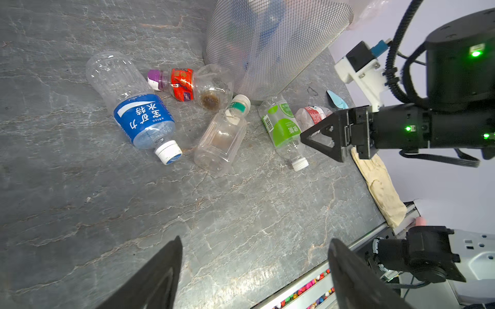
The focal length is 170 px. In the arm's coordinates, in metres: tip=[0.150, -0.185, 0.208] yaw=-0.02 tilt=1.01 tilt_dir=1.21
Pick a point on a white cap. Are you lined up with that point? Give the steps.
White cap: at (169, 152)
Where the gripper would land if lowered vertically: (182, 247)
Error right in the image ≈ -0.044 m
Error up in the image ≈ 0.113 m
Image right, in the arm's axes = (cos(yaw), sin(yaw)) = (cos(-0.02), sin(-0.02)) = (1.000, -0.020)
Image up, in the arm's axes = (-sin(yaw), cos(yaw)) = (0.020, 1.000)
Move = error right × image right + error up × image up = -0.044 × (1.000, -0.020) + 0.113 × (0.020, 1.000) = (-0.042, 0.114) m
Goal = tip + move = (0.150, -0.185) + (-0.042, 0.114) = (0.108, -0.071) m
Distance to move = √((-0.042)² + 0.114²) = 0.121 m
Lined up (within 0.02 m)? 0.121 ≥ 0.02, so no
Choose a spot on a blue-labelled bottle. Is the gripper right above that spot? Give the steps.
Blue-labelled bottle: at (138, 110)
Where the gripper would land if lowered vertically: (182, 247)
Error right in the image ≈ -0.092 m
Error up in the image ≈ 0.154 m
Image right, in the arm's axes = (cos(yaw), sin(yaw)) = (cos(-0.02), sin(-0.02)) = (1.000, -0.020)
Image up, in the arm's axes = (-sin(yaw), cos(yaw)) = (0.020, 1.000)
Move = error right × image right + error up × image up = -0.092 × (1.000, -0.020) + 0.154 × (0.020, 1.000) = (-0.089, 0.156) m
Goal = tip + move = (0.150, -0.185) + (-0.089, 0.156) = (0.061, -0.029) m
Distance to move = √((-0.089)² + 0.156²) = 0.180 m
Lined up (within 0.02 m)? 0.180 ≥ 0.02, so no
